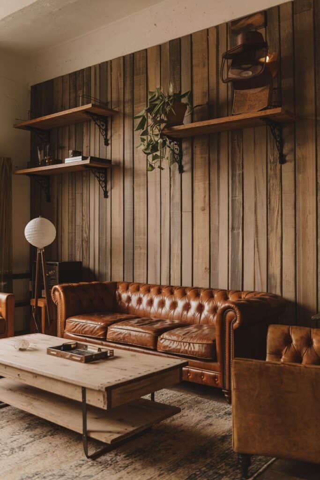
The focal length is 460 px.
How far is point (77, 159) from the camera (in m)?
5.051
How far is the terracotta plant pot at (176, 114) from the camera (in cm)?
428.9
